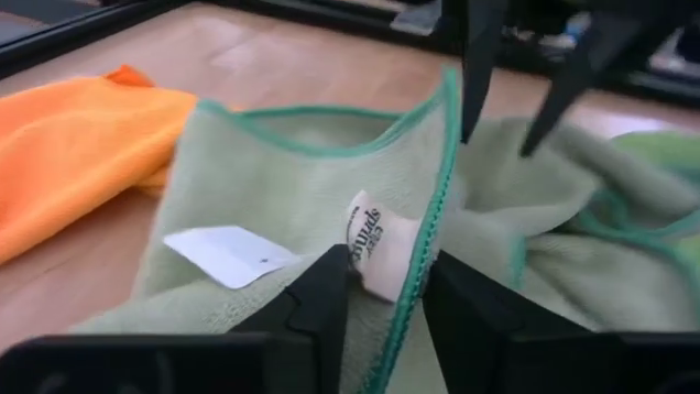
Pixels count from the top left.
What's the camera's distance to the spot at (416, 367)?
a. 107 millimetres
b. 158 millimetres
b. 158 millimetres
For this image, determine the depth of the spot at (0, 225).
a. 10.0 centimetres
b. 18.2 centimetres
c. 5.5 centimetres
b. 18.2 centimetres
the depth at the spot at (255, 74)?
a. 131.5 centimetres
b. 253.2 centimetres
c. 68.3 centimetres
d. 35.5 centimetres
d. 35.5 centimetres
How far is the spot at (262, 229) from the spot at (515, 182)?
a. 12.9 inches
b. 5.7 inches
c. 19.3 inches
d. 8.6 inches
b. 5.7 inches
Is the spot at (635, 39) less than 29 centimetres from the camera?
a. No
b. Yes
b. Yes
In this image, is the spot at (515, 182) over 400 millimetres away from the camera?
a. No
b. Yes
a. No
